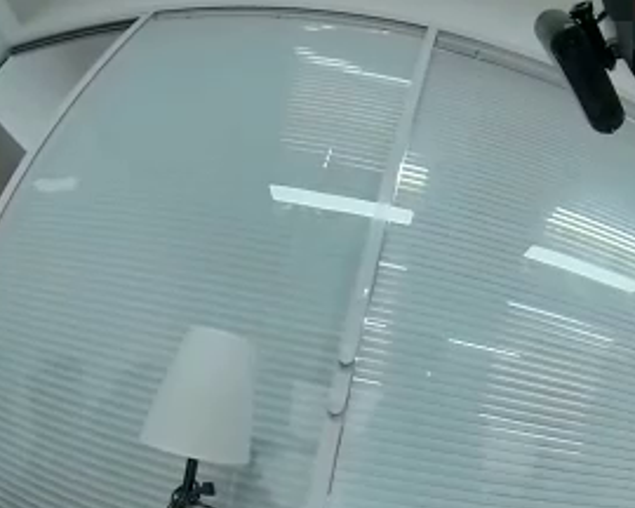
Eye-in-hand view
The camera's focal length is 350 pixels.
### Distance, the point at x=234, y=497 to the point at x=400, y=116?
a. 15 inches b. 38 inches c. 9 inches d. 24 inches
b

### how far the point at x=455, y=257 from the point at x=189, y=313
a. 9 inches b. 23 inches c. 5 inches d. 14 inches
b

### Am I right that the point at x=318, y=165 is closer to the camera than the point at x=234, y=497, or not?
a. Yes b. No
b

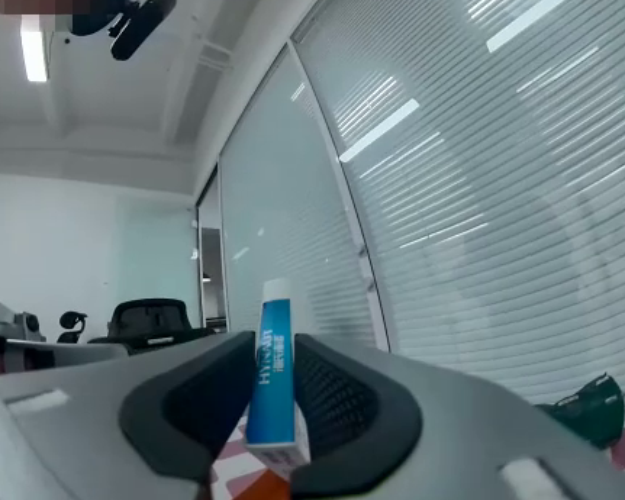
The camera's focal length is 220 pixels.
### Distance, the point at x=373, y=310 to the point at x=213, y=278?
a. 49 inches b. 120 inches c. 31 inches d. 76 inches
d

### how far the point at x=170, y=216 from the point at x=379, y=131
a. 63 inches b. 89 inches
b

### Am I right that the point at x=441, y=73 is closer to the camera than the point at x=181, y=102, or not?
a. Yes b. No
a

